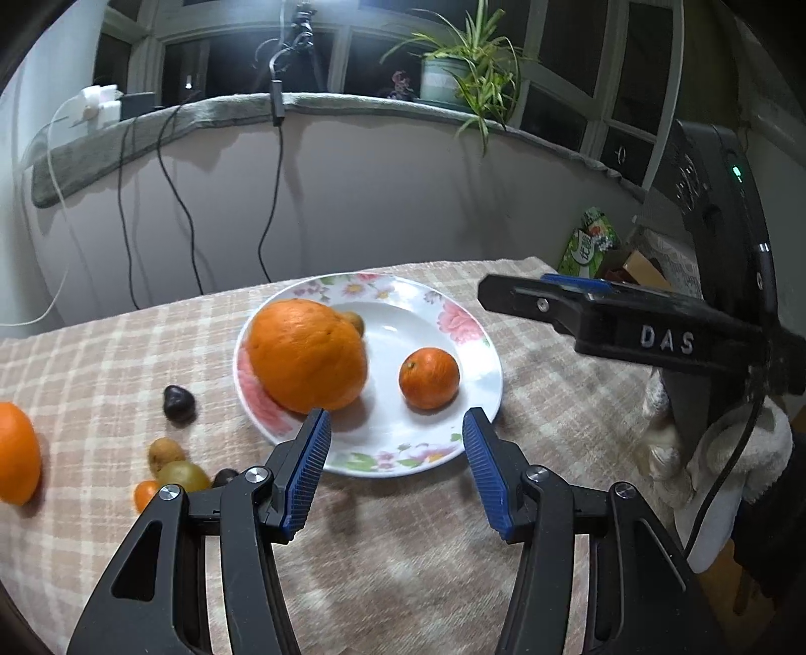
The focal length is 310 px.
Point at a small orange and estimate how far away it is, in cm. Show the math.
Pixel: (429, 378)
Endpoints: (429, 346), (429, 411)
Span in pixels = 411 - 346 = 65 px
Actual span ≈ 4.3 cm
Depth = focal length · actual span / span in pixels = 310 · 4.3 / 65 = 20.5 cm
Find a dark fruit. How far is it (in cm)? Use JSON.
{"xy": [178, 402], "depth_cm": 16.0}
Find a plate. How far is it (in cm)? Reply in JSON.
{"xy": [474, 348], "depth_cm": 22.6}
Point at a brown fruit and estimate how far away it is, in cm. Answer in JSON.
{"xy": [165, 454], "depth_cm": 12.9}
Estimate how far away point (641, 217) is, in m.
0.776
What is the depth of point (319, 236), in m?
0.473
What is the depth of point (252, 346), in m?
0.150
